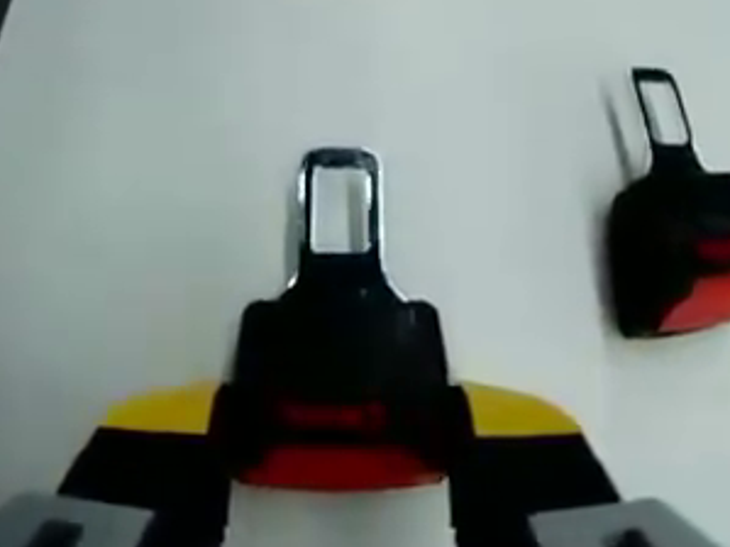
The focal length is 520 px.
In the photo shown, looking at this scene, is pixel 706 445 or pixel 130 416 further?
pixel 706 445

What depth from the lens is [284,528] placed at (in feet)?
0.42

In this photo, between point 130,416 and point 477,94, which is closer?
point 130,416

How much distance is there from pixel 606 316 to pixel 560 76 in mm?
82

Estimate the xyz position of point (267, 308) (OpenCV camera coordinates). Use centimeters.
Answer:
(-2.4, 0.9, 12.8)

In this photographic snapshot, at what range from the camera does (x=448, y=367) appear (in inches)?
5.48

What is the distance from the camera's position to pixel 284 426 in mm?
110

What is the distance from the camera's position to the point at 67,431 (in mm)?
127

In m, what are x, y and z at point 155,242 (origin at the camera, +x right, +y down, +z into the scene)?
(-0.060, -0.007, 0.141)

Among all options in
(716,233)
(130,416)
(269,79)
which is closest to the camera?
(130,416)

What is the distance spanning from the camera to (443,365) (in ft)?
0.42

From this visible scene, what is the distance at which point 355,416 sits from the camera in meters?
0.11

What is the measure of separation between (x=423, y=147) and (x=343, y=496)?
0.338ft

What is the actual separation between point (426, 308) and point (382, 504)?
2.15 inches

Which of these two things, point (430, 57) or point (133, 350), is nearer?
point (133, 350)

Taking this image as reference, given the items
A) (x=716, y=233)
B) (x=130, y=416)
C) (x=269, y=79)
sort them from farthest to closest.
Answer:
(x=269, y=79) → (x=716, y=233) → (x=130, y=416)

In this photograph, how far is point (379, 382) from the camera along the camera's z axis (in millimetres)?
117

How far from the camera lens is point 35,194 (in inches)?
5.53

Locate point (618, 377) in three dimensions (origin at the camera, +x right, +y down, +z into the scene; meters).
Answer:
(0.076, 0.034, 0.141)

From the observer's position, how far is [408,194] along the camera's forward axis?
149 millimetres

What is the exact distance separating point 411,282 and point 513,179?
45mm

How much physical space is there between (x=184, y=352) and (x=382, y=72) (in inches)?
4.13

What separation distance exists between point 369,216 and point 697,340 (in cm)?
11.5
